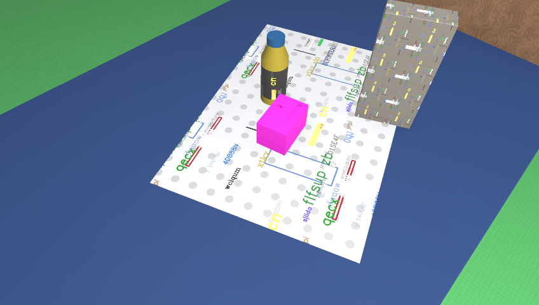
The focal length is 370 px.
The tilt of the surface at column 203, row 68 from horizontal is 0 deg.
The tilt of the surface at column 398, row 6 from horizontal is 0 deg.
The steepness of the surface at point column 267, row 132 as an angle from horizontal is 90 deg.
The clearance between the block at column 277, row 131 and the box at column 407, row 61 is 9.3 cm.
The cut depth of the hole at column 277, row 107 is 0.5 cm.
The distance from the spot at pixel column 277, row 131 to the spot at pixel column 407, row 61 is 22.3 cm.
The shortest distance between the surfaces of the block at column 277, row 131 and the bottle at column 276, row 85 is 2.2 cm.
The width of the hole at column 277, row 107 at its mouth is 1.3 cm.
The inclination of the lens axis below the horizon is 51 deg.
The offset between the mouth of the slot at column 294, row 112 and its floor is 0.4 cm.
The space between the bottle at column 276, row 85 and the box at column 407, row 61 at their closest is 13.1 cm.
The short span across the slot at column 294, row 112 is 0.9 cm.
